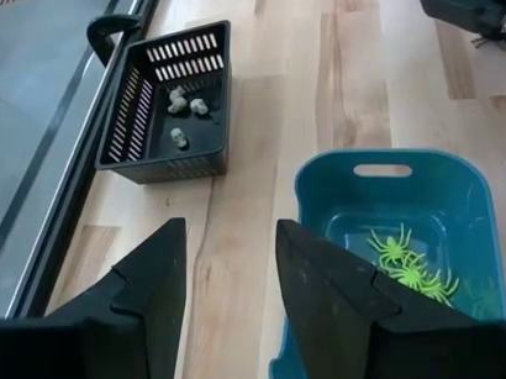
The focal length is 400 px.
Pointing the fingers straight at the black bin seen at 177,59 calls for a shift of 3cm left and 2cm up.
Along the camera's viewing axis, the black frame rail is 33cm out.
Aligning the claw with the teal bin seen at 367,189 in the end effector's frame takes 10cm right and 5cm down.
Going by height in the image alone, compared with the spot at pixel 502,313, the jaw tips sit higher.
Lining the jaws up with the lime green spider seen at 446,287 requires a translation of 14cm right and 9cm down.
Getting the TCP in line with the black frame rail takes 14cm left and 16cm down.
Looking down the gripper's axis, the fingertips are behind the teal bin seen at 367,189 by 15cm.
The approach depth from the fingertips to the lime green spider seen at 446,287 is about 10cm.
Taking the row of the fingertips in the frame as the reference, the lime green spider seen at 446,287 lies below it.
